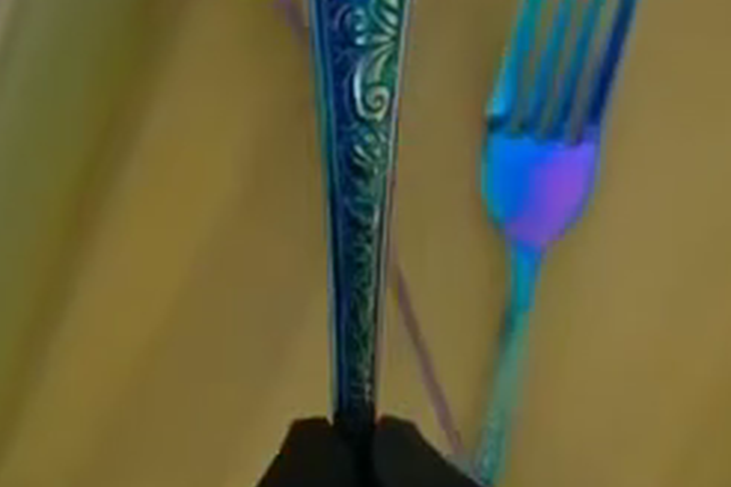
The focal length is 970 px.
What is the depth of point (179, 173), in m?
0.218
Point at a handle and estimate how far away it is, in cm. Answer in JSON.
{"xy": [527, 259], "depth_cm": 21.6}
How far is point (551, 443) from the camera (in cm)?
22.1
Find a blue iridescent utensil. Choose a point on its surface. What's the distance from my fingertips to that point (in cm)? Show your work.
Where the fingertips would meet: pixel (375, 477), depth: about 11.0 cm
Blue iridescent utensil: pixel (554, 90), depth: about 20.9 cm
Forward = object depth - fingertip depth = 20.9 - 11.0 = 9.9 cm
Right of the fingertips: about 4.8 cm
Down from the fingertips: about -6.7 cm
Total distance = sqrt(forward^2 + right^2 + down^2) = sqrt(9.9^2 + 4.8^2 + (-6.7)^2) = 12.9 cm
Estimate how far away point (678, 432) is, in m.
0.219
